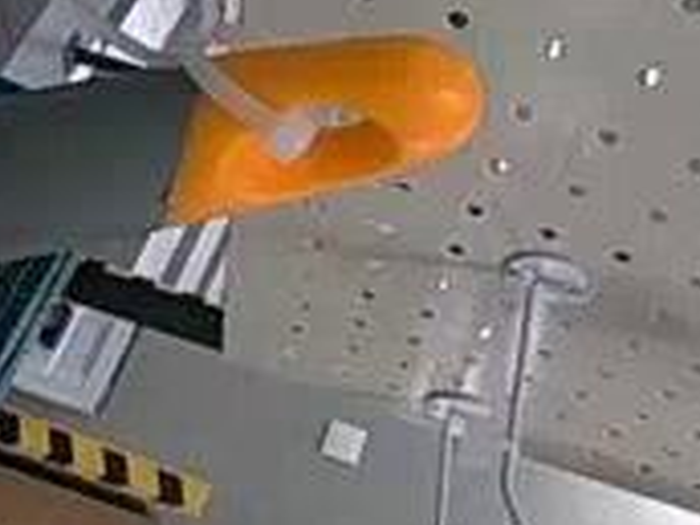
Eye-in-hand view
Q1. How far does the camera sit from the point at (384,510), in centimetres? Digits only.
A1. 285

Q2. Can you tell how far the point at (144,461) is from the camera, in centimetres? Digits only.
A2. 269

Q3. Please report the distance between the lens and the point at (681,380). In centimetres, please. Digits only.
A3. 40

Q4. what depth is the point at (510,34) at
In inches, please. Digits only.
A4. 11

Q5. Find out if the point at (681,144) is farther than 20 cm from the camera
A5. yes

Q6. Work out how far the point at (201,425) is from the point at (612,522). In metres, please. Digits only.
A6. 1.33

